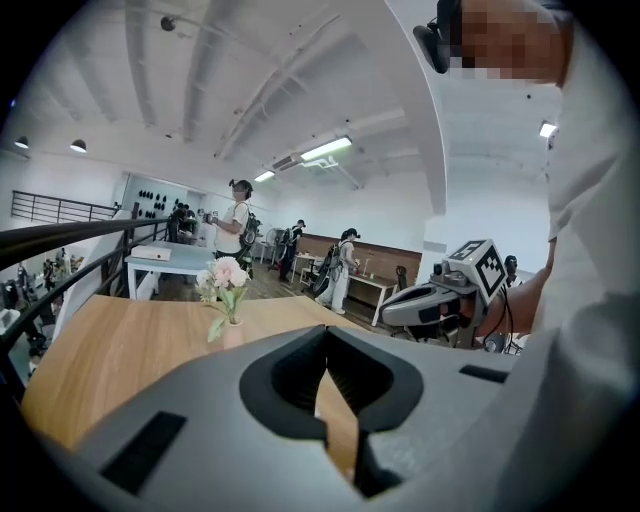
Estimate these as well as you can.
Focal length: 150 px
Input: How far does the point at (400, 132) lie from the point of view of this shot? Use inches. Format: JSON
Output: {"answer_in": 77.2}
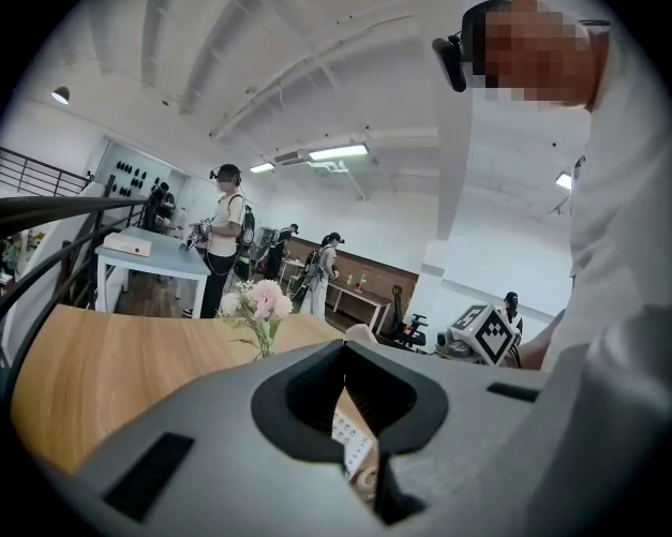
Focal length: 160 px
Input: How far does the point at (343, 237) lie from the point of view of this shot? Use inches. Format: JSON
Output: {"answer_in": 151.3}
